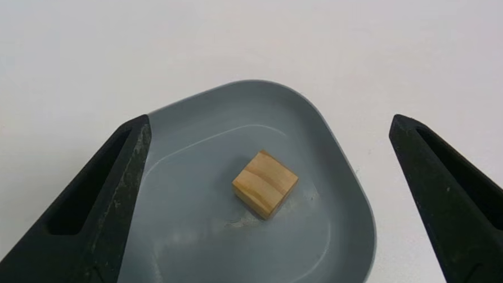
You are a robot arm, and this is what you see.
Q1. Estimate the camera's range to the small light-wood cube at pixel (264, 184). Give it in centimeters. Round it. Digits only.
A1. 19

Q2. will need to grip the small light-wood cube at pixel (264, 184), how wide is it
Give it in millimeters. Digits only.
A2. 27

